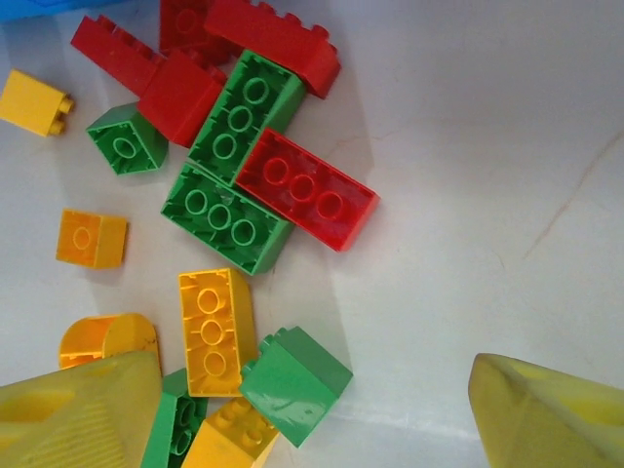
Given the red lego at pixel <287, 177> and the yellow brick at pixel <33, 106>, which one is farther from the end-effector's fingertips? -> the yellow brick
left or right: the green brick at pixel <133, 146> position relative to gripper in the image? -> left
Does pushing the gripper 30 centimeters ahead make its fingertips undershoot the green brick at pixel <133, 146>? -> no
